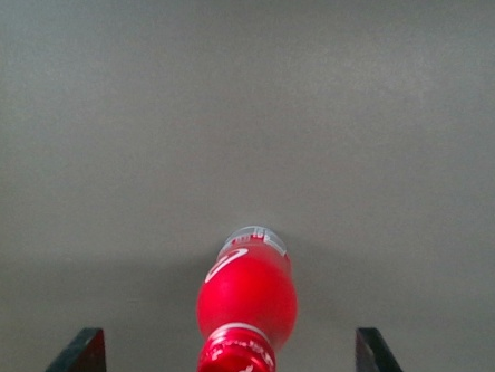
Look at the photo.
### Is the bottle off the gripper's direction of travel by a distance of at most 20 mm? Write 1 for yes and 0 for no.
1

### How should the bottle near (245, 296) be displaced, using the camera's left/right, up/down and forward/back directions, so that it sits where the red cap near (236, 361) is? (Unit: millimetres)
left by 2 / down by 9 / back by 45

